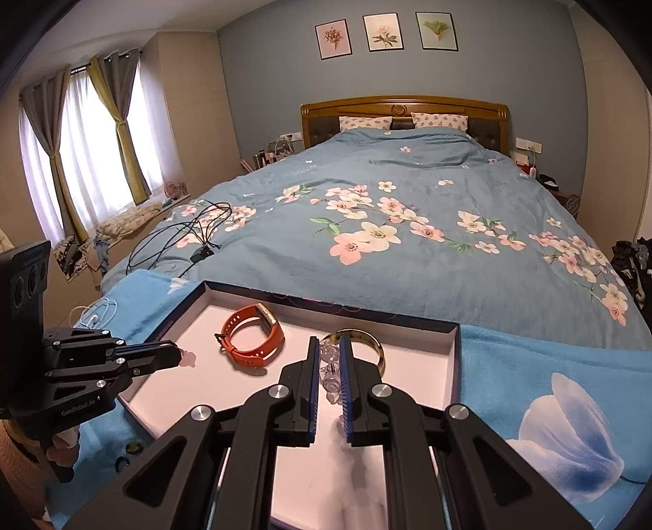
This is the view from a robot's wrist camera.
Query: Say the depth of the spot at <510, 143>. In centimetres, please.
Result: Approximately 140.1 cm.
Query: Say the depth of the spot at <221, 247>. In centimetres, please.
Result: Approximately 66.8 cm.
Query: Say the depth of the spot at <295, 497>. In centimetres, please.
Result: Approximately 12.5 cm.
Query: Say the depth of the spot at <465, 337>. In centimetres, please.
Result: Approximately 20.8 cm.
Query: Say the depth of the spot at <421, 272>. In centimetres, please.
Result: Approximately 40.5 cm.
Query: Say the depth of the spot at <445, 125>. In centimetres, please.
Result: Approximately 138.9 cm.
